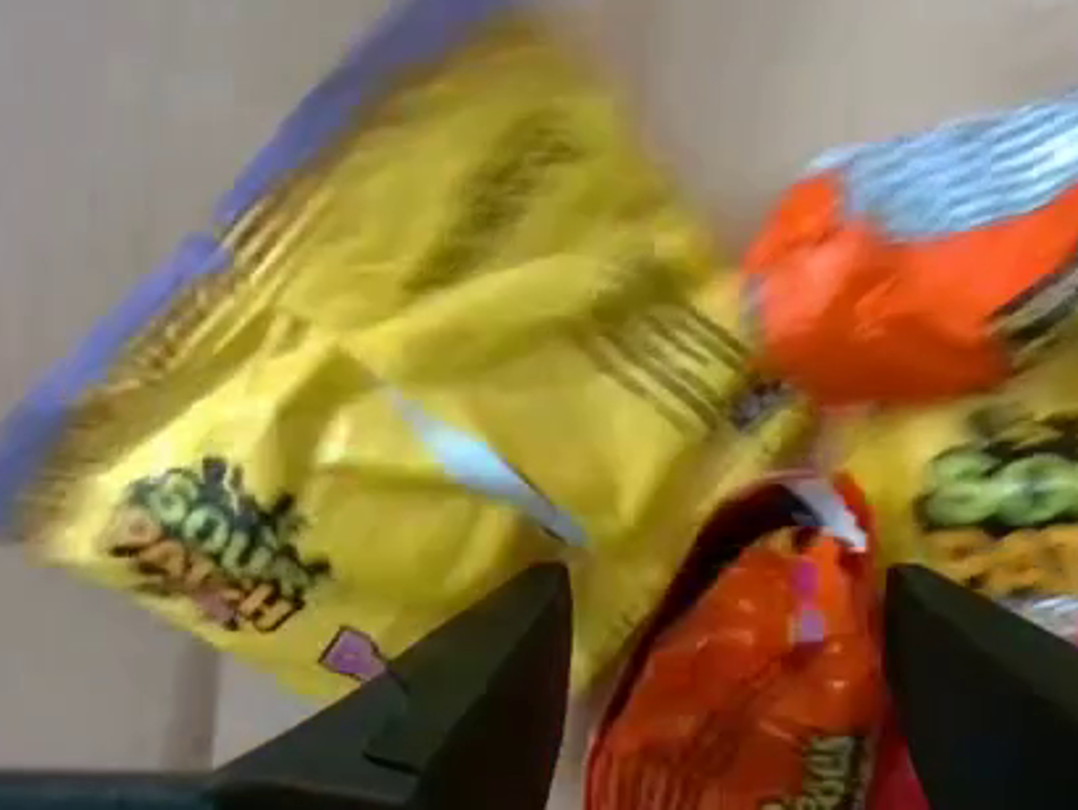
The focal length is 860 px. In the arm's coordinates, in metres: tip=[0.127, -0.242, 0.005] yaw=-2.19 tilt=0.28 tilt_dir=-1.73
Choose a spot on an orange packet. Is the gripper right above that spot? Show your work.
Orange packet: at (740, 703)
Going straight down, the gripper lands at: (738, 608)
Gap right in the image ≈ -0.001 m
Gap up in the image ≈ -0.011 m
Image right, in the arm's axes = (cos(yaw), sin(yaw)) = (cos(-2.19), sin(-2.19)) = (-0.580, -0.814)
Image up, in the arm's axes = (-sin(yaw), cos(yaw)) = (0.814, -0.580)
Move = gap right × image right + gap up × image up = -0.001 × (-0.580, -0.814) + (-0.011) × (0.814, -0.580) = (-0.008, 0.007) m
New position = tip + move = (0.127, -0.242) + (-0.008, 0.007) = (0.119, -0.235) m
Length of the move = √((-0.008)² + 0.007²) = 0.011 m
Lined up (within 0.02 m)? 0.011 < 0.02, so yes
